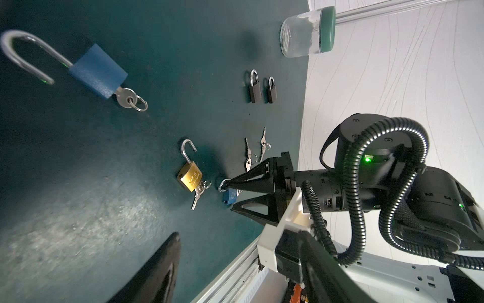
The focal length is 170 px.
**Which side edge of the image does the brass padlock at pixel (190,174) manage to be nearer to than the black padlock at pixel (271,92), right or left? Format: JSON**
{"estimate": "left"}

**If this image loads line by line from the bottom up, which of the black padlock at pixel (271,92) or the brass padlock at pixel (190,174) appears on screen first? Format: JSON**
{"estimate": "the brass padlock"}

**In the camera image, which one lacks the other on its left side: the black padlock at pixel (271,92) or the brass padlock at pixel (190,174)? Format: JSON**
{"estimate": "the brass padlock"}

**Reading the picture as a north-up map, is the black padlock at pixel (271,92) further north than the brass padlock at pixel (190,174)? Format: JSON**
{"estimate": "yes"}

